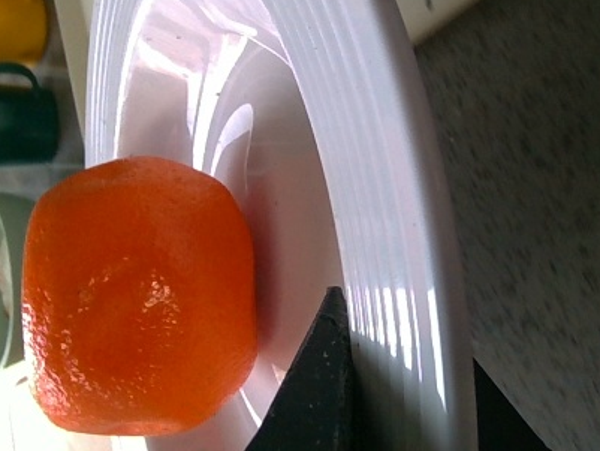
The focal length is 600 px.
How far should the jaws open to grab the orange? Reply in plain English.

Around 5.2 cm, I'd say.

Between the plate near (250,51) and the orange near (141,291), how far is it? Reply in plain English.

My estimate is 6.4 cm.

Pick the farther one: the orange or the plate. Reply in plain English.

The plate is more distant.

